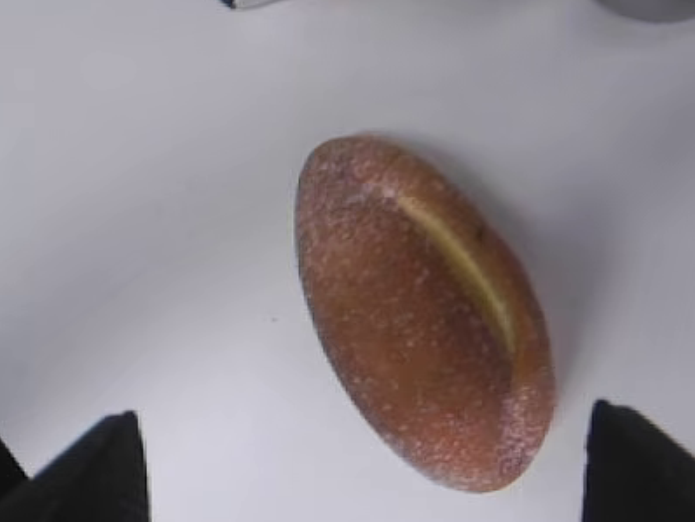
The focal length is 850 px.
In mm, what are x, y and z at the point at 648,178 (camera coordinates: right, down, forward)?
(102, -28, 290)

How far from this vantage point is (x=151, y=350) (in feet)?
0.97

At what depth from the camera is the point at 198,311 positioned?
29.6cm

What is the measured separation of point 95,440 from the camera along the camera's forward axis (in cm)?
10.7

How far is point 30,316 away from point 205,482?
83 mm

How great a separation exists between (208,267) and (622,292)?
5.58 inches

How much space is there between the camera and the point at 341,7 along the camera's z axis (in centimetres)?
29.9

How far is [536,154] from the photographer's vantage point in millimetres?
293

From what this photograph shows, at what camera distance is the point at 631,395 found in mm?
286

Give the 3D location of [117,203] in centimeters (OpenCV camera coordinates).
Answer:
(-7.9, -2.0, 30.0)

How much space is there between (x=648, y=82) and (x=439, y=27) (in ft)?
0.24

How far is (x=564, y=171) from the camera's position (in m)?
0.29

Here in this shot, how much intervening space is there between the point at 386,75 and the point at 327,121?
0.03 metres

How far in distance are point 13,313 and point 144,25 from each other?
0.11 meters

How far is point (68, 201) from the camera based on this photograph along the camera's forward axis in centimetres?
30.0

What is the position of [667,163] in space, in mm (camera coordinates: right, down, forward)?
(109, -33, 290)

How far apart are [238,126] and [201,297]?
0.06 metres

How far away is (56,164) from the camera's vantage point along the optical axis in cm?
30.1
